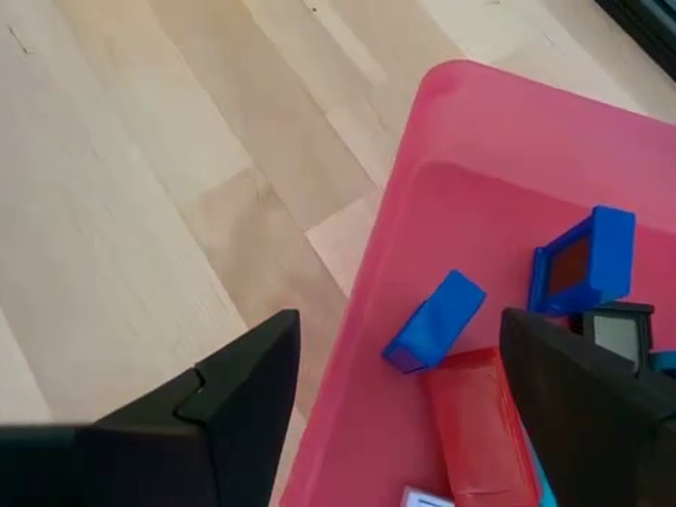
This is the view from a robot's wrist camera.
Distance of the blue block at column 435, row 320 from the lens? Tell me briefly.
Close to 162 millimetres.
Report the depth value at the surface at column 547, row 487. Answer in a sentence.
That's 181 millimetres.
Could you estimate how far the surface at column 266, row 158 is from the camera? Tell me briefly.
Approximately 250 millimetres.
